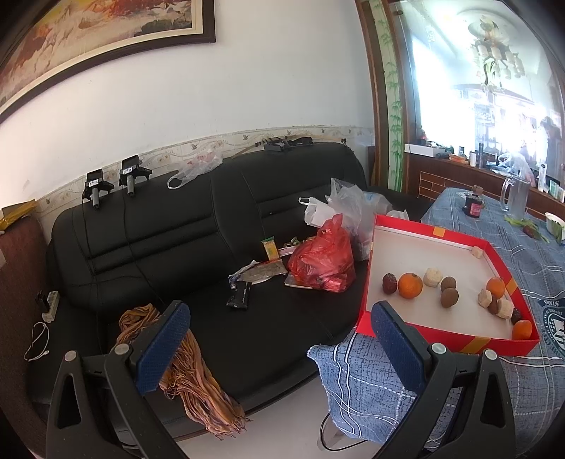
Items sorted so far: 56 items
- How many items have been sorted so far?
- 56 items have been sorted so far.
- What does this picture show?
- A living room with a long black sofa holding plastic bags and a bundle of cord, next to a table with a blue cloth and a red-edged white box of round items, with two grippers in the foreground.
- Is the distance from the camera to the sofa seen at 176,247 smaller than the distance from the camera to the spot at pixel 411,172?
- Yes
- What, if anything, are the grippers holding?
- Nothing, they are empty.
